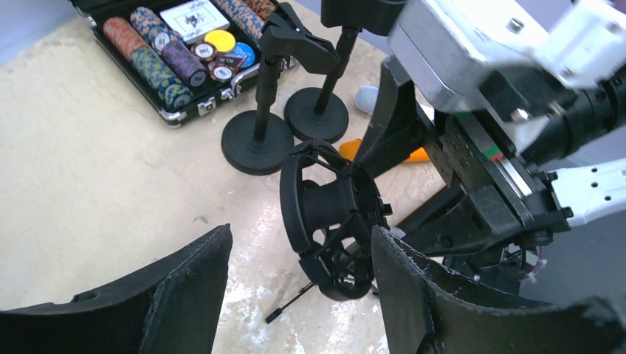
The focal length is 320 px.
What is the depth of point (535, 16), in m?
0.512
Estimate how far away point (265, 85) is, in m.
0.361
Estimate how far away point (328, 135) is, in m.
0.513
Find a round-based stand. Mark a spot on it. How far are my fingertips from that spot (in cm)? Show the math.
Where the fingertips would meet: at (300, 231), depth ~ 14.8 cm
Round-based stand: at (325, 125), depth ~ 51.8 cm
Forward = object depth - fingertip depth = 51.8 - 14.8 = 37.0 cm
Right of the fingertips ~ 2.0 cm
Down from the fingertips ~ -11.2 cm
Distance = sqrt(forward**2 + right**2 + down**2) = sqrt(37.0**2 + 2.0**2 + (-11.2)**2) = 38.7 cm
